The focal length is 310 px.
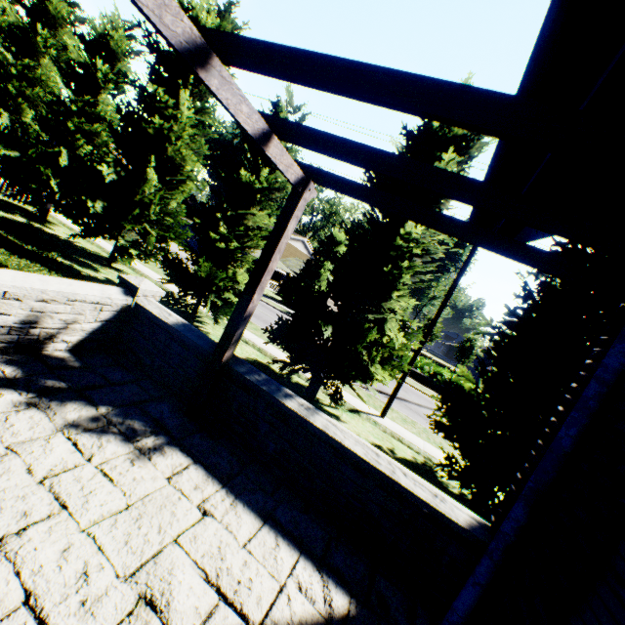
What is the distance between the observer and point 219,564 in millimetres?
2217

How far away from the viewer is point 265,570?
2340 millimetres

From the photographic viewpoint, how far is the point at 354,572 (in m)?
2.71

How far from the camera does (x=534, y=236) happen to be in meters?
2.96

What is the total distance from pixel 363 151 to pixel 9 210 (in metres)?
19.6

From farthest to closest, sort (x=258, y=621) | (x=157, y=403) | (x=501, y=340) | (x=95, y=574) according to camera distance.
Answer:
(x=501, y=340)
(x=157, y=403)
(x=258, y=621)
(x=95, y=574)

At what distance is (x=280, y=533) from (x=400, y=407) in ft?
44.7

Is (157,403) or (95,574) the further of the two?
(157,403)

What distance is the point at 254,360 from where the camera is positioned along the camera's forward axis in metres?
11.4

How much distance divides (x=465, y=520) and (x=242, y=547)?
1.95 metres

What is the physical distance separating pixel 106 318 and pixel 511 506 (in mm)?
4815

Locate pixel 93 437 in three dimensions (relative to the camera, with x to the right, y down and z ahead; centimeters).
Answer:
(-192, 110, 273)

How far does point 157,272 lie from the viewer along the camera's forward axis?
56.0 ft

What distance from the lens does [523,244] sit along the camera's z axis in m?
2.69

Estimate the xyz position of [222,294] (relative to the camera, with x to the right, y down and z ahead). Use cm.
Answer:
(-340, -68, 1177)

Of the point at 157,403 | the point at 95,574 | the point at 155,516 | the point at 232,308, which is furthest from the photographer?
the point at 232,308

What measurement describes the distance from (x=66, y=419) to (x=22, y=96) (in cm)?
2271

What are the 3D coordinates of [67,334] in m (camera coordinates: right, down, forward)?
(-2.88, 0.26, 3.68)

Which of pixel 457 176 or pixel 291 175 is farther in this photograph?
pixel 291 175

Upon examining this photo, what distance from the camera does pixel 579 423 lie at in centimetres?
222

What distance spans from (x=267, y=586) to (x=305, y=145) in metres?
3.36

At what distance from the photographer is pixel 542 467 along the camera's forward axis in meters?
2.29

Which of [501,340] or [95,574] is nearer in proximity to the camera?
[95,574]
